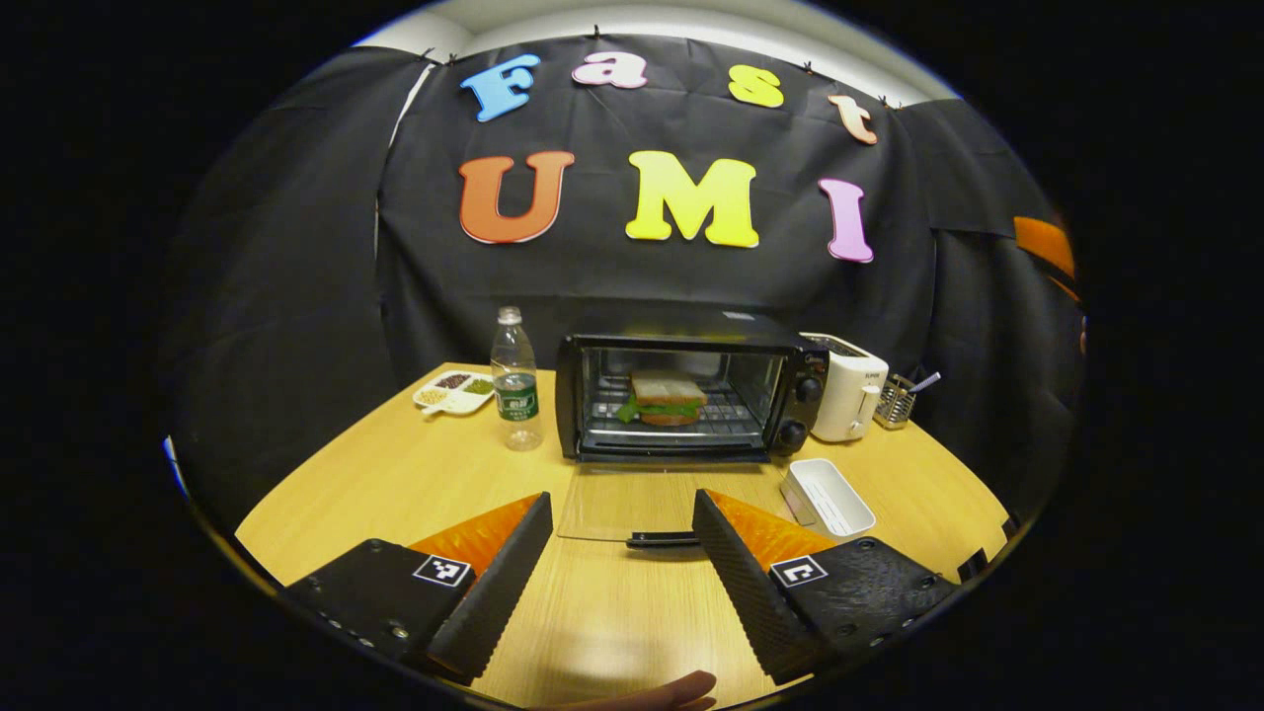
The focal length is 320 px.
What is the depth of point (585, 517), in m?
0.300
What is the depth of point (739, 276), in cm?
70.3
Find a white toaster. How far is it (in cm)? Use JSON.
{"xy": [857, 368], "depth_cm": 37.0}
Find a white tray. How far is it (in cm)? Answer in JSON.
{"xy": [462, 401], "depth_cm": 48.4}
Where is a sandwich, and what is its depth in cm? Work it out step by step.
Pixel: (669, 398)
Endpoints: (629, 395), (706, 402)
Apparent size = sqrt((706 - 629)^2 + (402 - 395)^2) = 77 px
Actual size ≈ 10.3 cm
Distance = focal length * actual size / apparent size = 320 * 10.3 / 77 = 42.8 cm
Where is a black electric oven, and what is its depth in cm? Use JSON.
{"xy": [752, 363], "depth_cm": 43.7}
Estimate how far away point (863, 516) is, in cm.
23.1
